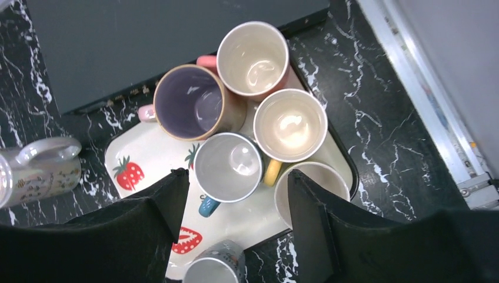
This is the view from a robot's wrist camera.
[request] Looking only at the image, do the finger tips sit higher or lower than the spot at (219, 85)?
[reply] The finger tips are lower in the image.
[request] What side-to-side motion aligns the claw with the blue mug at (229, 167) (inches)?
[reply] For the blue mug at (229, 167): 0.8 inches left.
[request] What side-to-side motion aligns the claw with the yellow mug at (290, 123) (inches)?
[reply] For the yellow mug at (290, 123): 2.7 inches right.
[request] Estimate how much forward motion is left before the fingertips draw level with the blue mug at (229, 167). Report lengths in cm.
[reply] About 13.9 centimetres, forward only.
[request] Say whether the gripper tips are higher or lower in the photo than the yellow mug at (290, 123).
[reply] In the photo, the gripper tips appear lower than the yellow mug at (290, 123).
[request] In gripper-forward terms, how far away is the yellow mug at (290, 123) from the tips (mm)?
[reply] Estimated 182 millimetres.
